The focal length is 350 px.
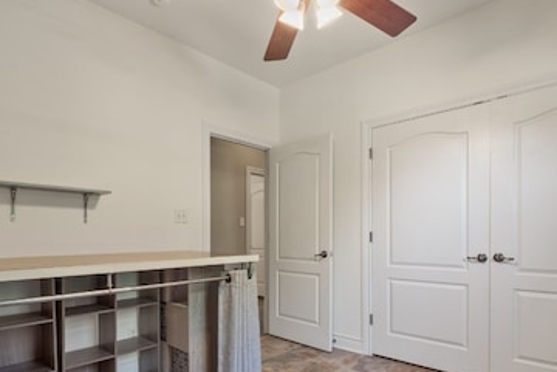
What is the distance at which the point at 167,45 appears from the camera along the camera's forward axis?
3.07 meters

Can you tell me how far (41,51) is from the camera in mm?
2358

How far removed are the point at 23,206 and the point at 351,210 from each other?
98.1 inches

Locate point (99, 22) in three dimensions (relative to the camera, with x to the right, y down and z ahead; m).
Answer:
(-1.28, -1.12, 2.68)

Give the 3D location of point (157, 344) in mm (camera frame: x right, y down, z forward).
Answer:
(-875, 1151, 2345)

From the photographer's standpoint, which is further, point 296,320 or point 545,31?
point 296,320

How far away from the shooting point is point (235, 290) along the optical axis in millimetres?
2158

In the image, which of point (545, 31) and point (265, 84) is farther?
point (265, 84)

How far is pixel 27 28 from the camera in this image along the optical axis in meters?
2.32

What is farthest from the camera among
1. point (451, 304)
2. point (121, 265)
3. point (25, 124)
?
point (451, 304)

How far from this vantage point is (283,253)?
359 cm

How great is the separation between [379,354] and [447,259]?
102 centimetres

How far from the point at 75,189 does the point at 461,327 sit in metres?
2.90

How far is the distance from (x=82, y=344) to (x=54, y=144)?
4.39ft

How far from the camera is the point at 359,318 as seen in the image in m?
3.05

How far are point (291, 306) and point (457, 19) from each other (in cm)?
280

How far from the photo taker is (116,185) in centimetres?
259

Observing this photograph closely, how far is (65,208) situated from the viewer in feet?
7.55

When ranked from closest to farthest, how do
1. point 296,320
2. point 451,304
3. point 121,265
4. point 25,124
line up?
1. point 121,265
2. point 25,124
3. point 451,304
4. point 296,320

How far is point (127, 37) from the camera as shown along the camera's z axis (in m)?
2.82

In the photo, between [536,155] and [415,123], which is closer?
[536,155]

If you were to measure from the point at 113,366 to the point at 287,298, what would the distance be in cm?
183

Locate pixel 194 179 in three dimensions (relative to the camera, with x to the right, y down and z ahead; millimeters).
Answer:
(-742, -27, 3086)
